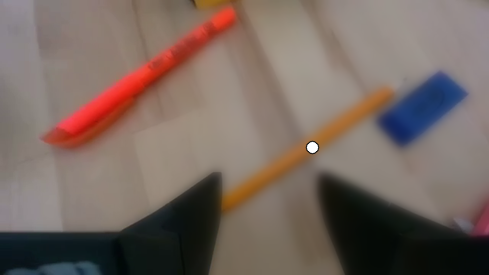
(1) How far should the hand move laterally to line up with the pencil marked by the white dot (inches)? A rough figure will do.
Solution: 1 in to the right or so.
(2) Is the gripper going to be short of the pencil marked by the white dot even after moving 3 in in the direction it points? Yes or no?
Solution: no
